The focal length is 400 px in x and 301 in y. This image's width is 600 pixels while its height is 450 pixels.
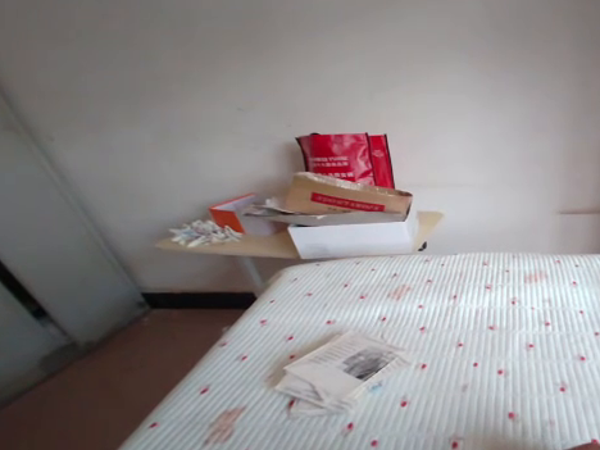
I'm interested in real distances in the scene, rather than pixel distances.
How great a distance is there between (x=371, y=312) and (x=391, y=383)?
18.3cm

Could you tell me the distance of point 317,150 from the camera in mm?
1219

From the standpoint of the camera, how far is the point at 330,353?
0.515 m

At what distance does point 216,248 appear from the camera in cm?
131.8

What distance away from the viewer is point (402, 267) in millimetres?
732

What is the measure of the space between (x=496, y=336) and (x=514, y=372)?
0.273 feet

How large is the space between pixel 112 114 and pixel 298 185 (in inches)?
40.05

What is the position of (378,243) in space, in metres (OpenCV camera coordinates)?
(0.179, 0.056, 0.977)

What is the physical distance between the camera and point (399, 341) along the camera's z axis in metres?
0.530

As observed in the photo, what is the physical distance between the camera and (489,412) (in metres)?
0.362

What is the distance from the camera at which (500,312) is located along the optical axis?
52.7 centimetres

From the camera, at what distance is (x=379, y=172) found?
121.6cm

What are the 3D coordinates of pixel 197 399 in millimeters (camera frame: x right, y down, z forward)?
(-115, 272, 524)

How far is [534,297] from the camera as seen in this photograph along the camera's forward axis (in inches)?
21.10

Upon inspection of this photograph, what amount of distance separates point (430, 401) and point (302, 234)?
67.8 cm

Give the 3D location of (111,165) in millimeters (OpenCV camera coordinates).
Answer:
(-616, -268, 1843)
